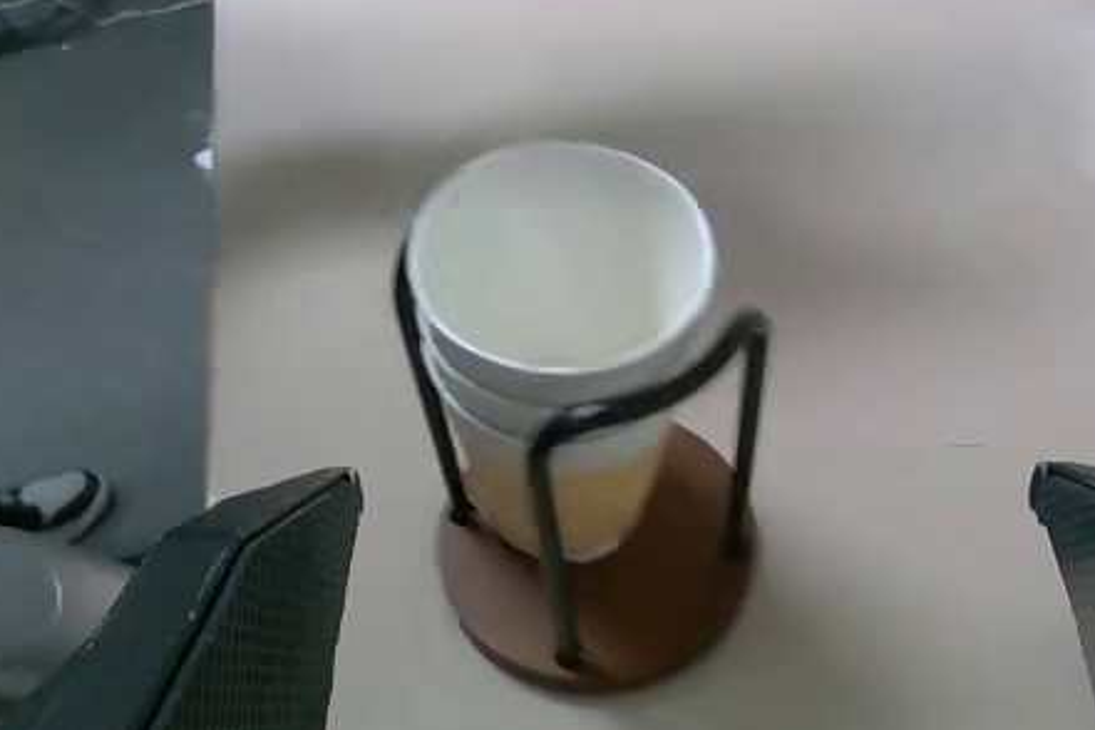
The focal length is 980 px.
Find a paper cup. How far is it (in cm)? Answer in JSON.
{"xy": [559, 259], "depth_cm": 24.8}
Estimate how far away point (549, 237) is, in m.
0.248
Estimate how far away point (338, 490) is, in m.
0.096
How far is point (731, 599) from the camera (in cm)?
30.4
